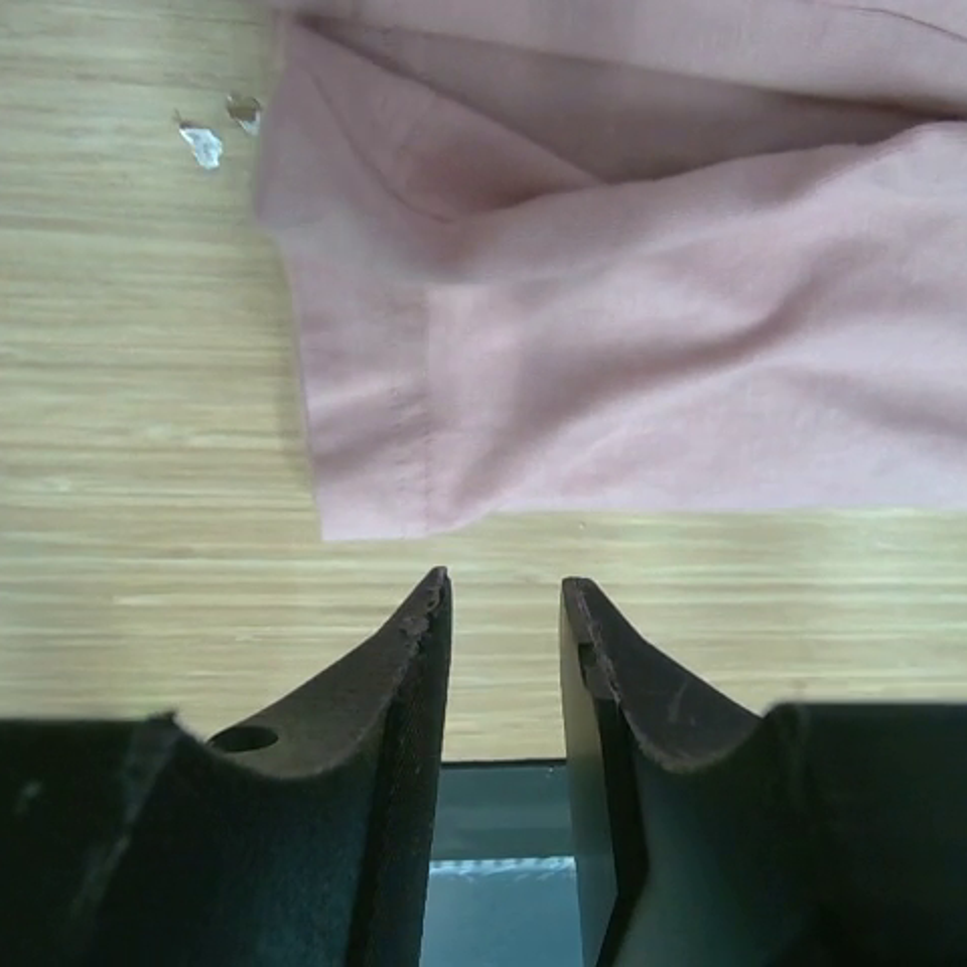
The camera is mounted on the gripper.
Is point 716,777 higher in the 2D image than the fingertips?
no
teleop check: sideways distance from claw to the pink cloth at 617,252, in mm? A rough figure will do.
right 22
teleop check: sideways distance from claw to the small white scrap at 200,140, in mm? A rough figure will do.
left 55
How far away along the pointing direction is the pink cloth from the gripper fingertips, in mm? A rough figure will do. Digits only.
59
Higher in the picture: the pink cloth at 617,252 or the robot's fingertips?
the pink cloth at 617,252
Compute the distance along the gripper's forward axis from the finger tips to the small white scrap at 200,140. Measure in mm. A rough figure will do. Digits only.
58
